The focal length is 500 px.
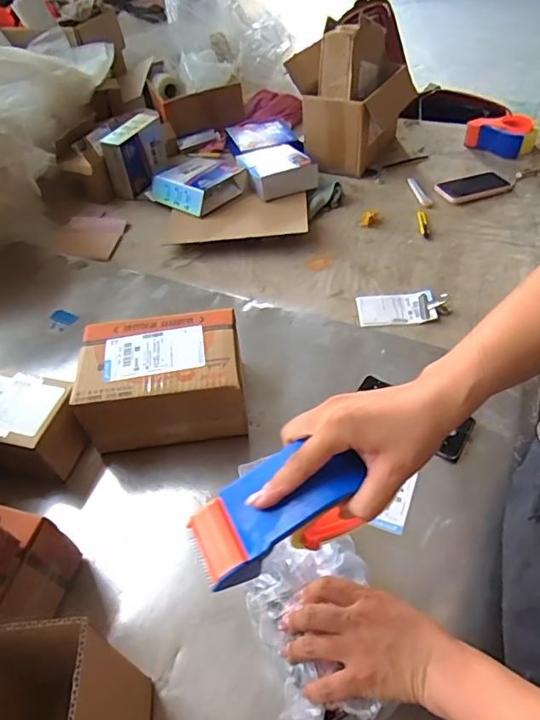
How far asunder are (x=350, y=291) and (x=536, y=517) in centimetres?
57.5

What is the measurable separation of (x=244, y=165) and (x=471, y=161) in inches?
22.02

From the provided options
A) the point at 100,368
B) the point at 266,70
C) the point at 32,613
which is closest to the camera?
the point at 32,613

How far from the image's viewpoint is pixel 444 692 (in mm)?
386

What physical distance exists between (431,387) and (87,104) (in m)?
1.429

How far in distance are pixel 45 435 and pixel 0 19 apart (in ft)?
5.868

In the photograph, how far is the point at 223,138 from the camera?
1.433m

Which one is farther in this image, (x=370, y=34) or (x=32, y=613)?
(x=370, y=34)

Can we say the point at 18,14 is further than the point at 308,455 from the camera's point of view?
Yes

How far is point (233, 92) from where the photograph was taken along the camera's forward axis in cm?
143.5

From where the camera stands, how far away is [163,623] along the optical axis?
1.804 ft

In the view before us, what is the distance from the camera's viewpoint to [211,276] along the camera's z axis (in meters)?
1.035

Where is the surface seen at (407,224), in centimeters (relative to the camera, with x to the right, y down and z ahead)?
(29.7, -29.3, 108.5)

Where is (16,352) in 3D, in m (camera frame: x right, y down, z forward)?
(-0.450, -0.013, 0.893)

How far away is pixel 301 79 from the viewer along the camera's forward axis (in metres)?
1.143

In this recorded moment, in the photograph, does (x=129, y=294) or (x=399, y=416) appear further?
(x=129, y=294)

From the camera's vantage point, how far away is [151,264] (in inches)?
41.61

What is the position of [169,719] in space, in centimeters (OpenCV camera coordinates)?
(-10.0, 35.6, 49.8)

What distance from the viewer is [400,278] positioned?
970mm

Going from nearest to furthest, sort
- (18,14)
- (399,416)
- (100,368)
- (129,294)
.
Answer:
1. (399,416)
2. (100,368)
3. (129,294)
4. (18,14)

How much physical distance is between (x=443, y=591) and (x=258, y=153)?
3.402 feet

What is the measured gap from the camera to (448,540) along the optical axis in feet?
1.930

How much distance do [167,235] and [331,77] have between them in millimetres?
502
